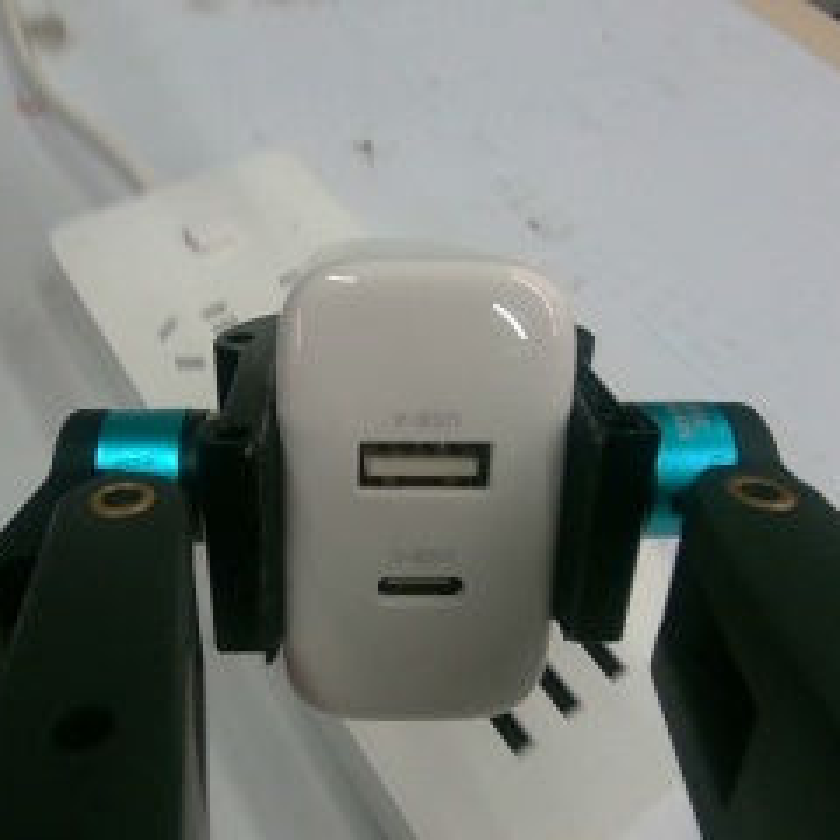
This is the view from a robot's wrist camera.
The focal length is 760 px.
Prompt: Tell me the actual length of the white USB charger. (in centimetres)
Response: 5.8

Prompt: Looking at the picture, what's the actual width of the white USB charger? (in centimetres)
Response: 3.3

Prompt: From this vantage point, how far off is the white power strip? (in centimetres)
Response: 22.3

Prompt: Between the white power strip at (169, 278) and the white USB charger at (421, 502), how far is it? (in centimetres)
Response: 15.3

